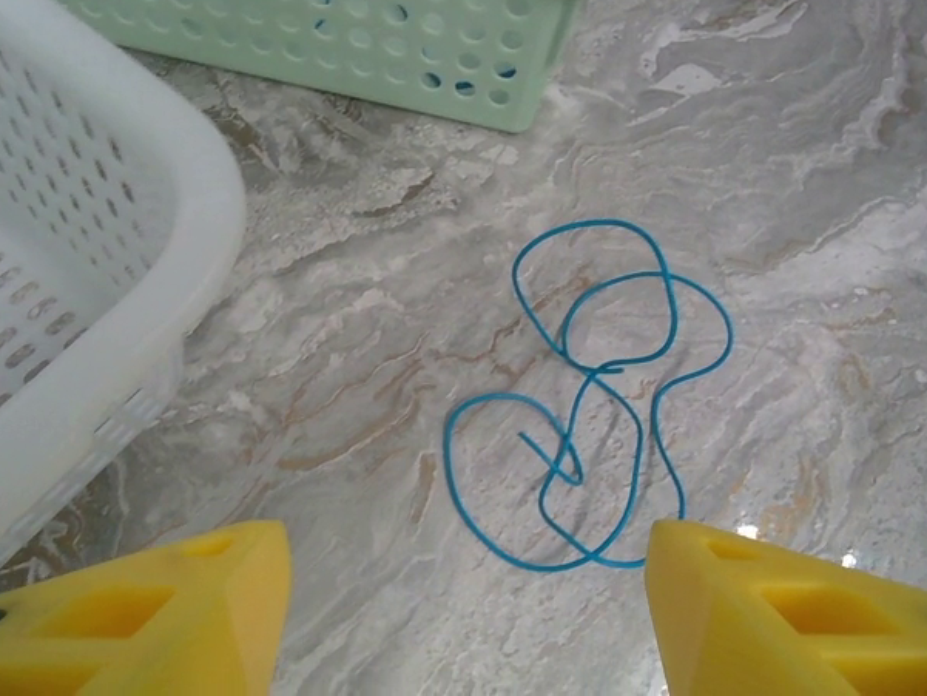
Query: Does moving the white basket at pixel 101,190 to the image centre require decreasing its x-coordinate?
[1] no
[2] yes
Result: [1]
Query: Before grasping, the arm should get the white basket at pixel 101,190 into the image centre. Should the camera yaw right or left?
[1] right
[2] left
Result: [2]
